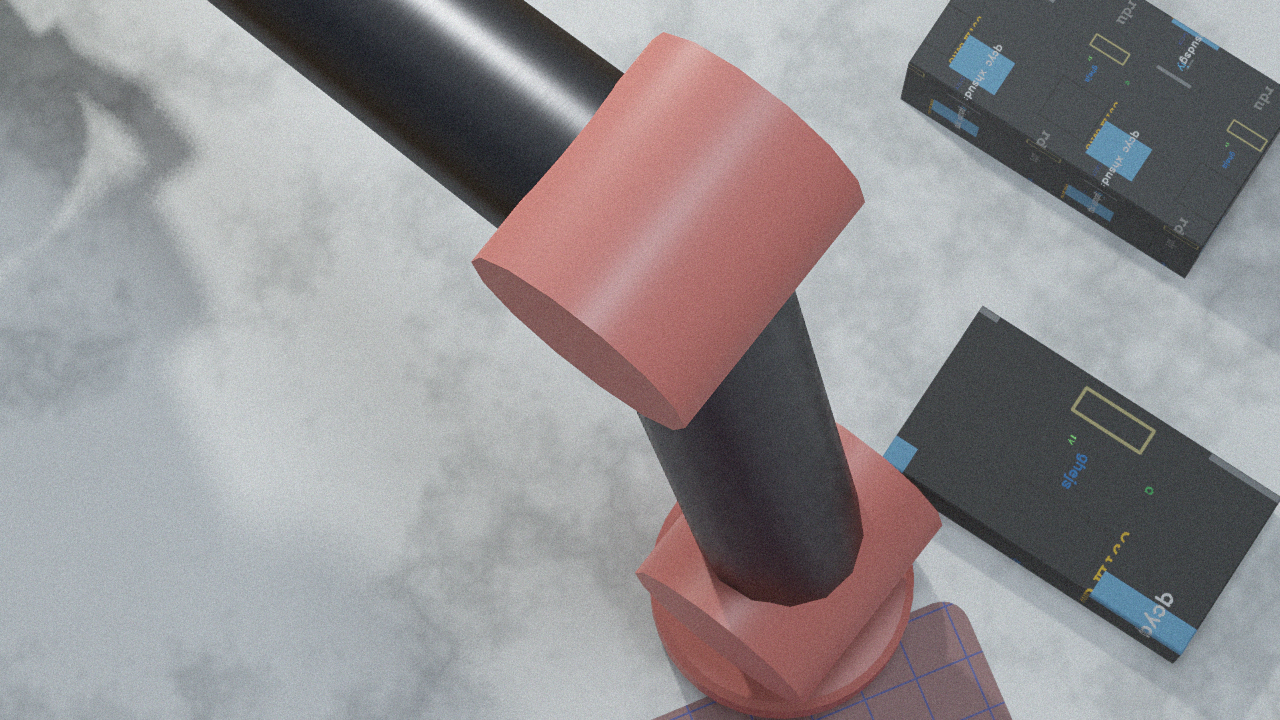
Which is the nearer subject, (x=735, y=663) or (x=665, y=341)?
(x=665, y=341)

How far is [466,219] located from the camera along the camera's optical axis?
2071 mm

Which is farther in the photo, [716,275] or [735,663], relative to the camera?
[735,663]

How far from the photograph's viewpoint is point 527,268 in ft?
4.75

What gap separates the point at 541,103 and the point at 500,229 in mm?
50

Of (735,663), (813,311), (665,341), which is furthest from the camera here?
(813,311)

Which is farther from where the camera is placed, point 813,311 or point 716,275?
point 813,311

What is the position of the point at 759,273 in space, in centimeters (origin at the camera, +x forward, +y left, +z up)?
(146.0, -4.1, 3.0)

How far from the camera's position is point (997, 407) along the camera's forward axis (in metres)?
2.01

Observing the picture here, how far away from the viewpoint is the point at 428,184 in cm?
207.5

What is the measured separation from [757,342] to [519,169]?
112 millimetres

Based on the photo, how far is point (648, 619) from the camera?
2032 mm

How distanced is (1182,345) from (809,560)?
1.089ft

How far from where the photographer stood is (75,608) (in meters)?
2.03

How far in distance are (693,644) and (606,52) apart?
30.3 centimetres

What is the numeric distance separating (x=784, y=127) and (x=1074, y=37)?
59.2cm

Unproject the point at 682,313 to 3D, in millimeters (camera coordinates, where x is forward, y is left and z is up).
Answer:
(1446, -14, 16)

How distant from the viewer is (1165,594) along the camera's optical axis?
2.00 m

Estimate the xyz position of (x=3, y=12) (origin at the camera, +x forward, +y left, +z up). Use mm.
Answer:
(2092, 314, 172)

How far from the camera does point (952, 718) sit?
202.1 cm

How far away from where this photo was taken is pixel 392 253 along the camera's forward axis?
2.07m

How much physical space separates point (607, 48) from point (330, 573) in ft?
0.96

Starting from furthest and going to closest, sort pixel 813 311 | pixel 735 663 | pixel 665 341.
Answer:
pixel 813 311, pixel 735 663, pixel 665 341
